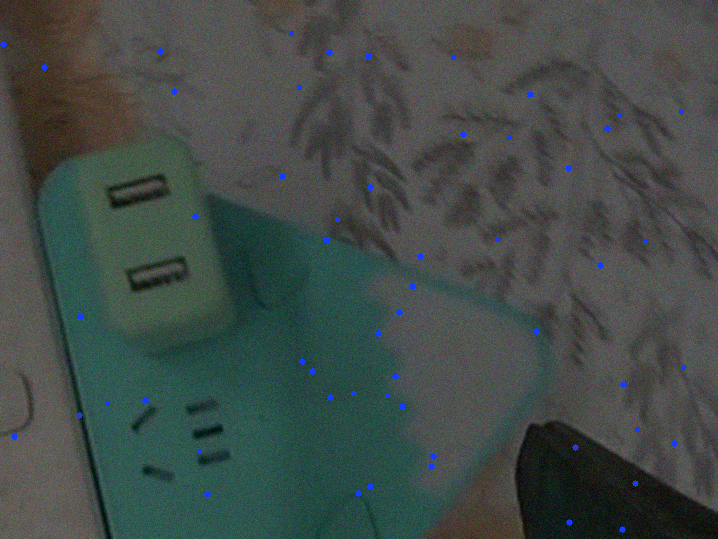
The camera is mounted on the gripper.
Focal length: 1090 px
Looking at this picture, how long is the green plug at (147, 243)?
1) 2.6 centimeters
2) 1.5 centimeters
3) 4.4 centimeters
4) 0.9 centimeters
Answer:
3
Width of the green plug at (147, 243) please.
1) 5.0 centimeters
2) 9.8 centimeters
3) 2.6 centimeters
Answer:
3
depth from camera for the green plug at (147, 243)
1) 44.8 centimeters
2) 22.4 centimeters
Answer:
2
